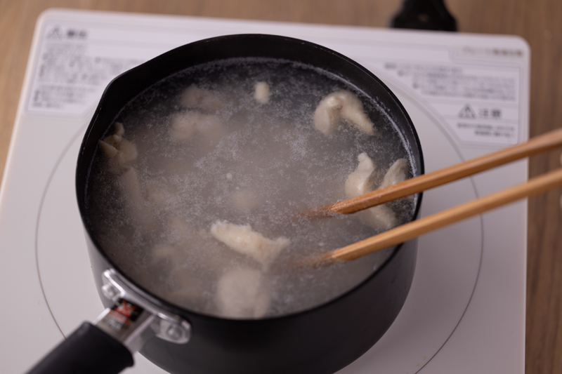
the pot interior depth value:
45 centimeters
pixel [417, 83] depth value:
54 centimeters
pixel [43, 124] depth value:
52 centimeters
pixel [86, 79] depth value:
54 centimeters
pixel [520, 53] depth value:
55 centimeters
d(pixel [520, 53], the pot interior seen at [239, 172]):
24 centimeters
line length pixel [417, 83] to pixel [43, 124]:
26 centimeters
